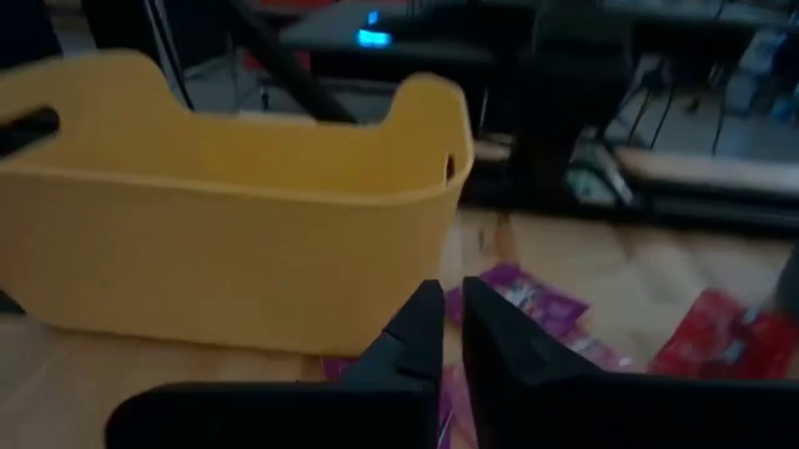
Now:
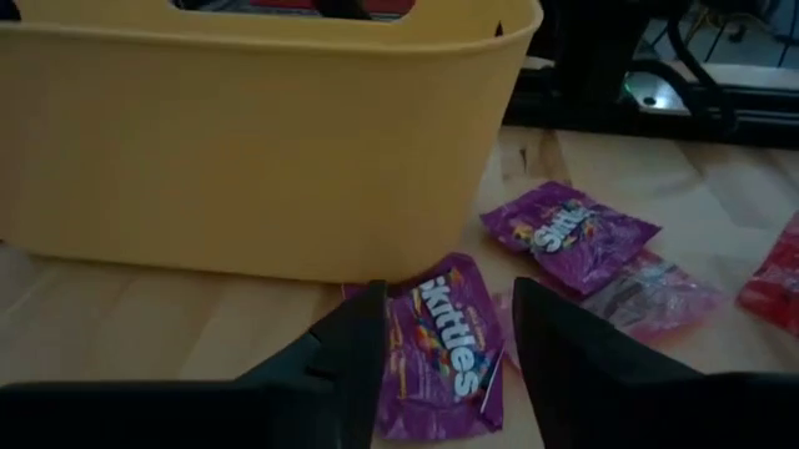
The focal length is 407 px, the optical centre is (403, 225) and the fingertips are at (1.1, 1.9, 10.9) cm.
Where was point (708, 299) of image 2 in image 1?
[624, 367]
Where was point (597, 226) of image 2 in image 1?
[536, 305]
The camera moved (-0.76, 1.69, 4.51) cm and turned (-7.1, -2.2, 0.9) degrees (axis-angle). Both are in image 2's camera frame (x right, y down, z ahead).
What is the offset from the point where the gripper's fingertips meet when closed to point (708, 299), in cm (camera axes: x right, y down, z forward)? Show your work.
In image 1: (624, 367)
Lens distortion: small
With the camera's turn undone = (624, 367) rotated by (7.1, 2.2, -0.9) degrees = (638, 311)
Parallax in x = 638 − 708 = -70 px
Pixels from centre = 638 − 403 = 235 px
Depth = (focal length × move right − pixels from centre × move ahead) ÷ parallax = (407 × (-0.76) − 235 × 4.51) ÷ (-70) = (-309.32 − 1059.85) ÷ (-70) = -1369.17 ÷ (-70) = 19.6 cm
Right of the camera ≈ 14.9 cm
Down from the camera ≈ 3.6 cm
From the fingertips = (right, down, depth) − fingertips = (14.9, 3.6, 19.6) − (1.1, 1.9, 10.9) = (13.8, 1.7, 8.7) cm
Is that point where the fingertips would close? no
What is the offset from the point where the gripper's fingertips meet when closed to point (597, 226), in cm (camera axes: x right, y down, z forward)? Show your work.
In image 1: (536, 305)
Lens distortion: small
With the camera's turn undone = (536, 305) rotated by (7.1, 2.2, -0.9) degrees = (552, 252)
Parallax in x = 552 − 597 = -45 px
Pixels from centre = 552 − 403 = 149 px
Depth = (focal length × move right − pixels from centre × move ahead) ÷ parallax = (407 × (-0.76) − 149 × 4.51) ÷ (-45) = (-309.32 − 671.99) ÷ (-45) = -981.31 ÷ (-45) = 21.8 cm
Right of the camera = (x − centre x) × depth ÷ focal length = (597 − 403) × 21.8 ÷ 407 = 10.4 cm
Down from the camera = (y − centre y) × depth ÷ focal length = (226 − 225) × 21.8 ÷ 407 = 0.1 cm
From the fingertips = (right, down, depth) − fingertips = (10.4, 0.1, 21.8) − (1.1, 1.9, 10.9) = (9.3, -1.8, 10.9) cm
Is that point where the fingertips would close? no
